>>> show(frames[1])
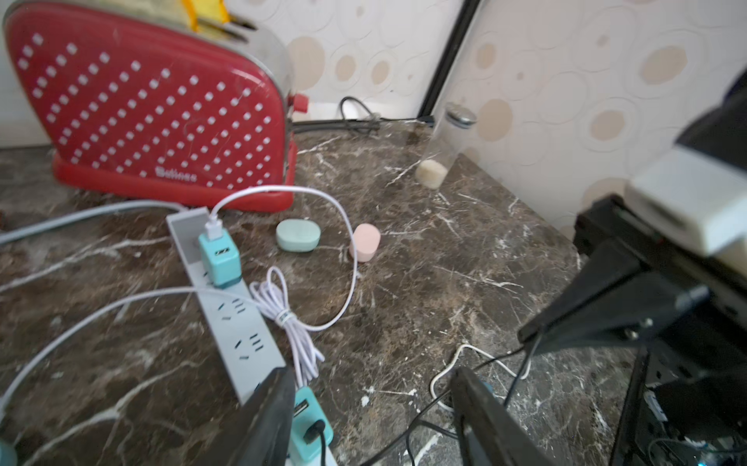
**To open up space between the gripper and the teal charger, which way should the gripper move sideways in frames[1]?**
right

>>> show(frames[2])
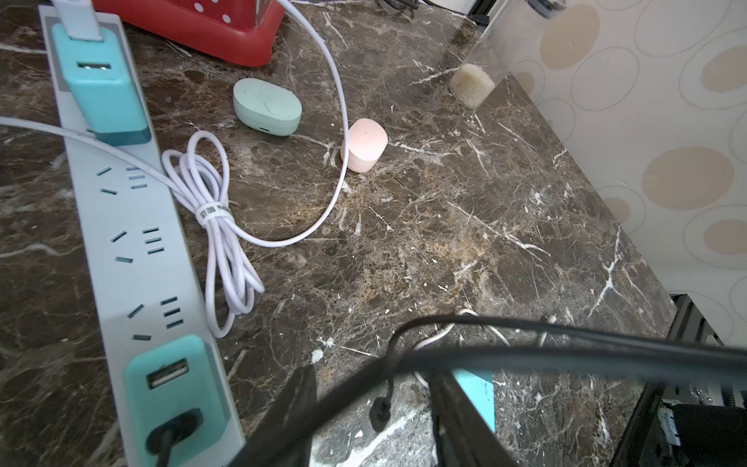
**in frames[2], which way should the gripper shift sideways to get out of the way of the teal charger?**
right

